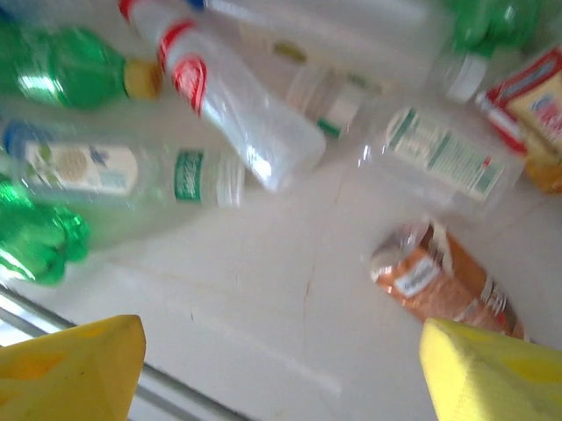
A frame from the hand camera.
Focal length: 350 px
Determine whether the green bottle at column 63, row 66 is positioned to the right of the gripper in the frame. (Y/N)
N
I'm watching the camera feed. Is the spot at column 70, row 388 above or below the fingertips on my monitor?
The spot at column 70, row 388 appears below the fingertips in the frame.
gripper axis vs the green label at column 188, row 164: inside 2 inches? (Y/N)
N
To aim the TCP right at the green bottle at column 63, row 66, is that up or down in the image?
Nudge it up.
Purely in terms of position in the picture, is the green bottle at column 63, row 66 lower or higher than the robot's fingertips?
In the picture, the green bottle at column 63, row 66 appears higher than the robot's fingertips.
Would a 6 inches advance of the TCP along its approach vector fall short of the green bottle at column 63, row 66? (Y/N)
Y
